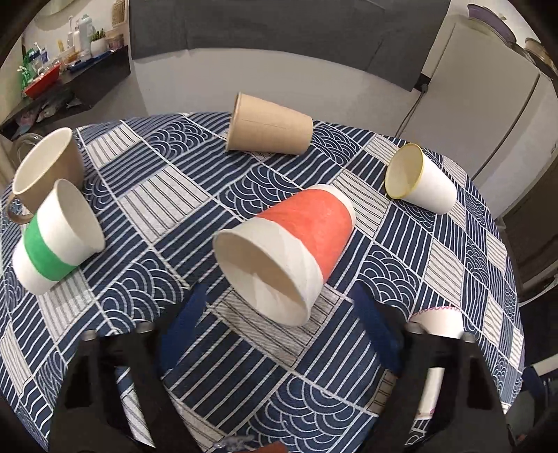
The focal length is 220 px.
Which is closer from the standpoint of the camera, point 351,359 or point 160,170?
point 351,359

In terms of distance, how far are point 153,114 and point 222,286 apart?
36.58 inches

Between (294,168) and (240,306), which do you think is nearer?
(240,306)

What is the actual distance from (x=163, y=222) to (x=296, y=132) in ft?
0.53

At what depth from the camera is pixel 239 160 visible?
0.23 m

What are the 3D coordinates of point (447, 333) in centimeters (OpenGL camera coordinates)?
(12.4, -7.8, -10.6)

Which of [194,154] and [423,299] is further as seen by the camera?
[194,154]

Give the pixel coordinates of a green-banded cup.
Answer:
(55,244)

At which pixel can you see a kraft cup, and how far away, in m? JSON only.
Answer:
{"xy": [269, 125], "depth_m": 0.199}

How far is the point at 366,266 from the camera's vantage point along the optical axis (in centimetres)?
18.9

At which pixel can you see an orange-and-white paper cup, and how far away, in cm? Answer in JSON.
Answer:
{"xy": [289, 251], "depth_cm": 10.4}

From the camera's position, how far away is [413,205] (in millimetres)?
251

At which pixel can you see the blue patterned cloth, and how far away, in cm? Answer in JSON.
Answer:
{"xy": [174, 195], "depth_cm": 19.3}

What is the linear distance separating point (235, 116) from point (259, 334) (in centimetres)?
19.0

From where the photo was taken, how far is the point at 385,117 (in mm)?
811

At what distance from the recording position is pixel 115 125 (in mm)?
239

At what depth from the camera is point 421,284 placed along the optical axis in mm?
188

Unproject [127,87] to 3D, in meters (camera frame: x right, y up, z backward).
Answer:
(-0.627, 0.578, -0.579)

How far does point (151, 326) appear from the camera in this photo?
0.07m

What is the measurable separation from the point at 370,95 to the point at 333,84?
17.5 cm

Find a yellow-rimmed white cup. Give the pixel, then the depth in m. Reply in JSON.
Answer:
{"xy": [418, 181], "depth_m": 0.195}

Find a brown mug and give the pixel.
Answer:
(45, 167)

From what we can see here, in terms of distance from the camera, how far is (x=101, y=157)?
203 millimetres
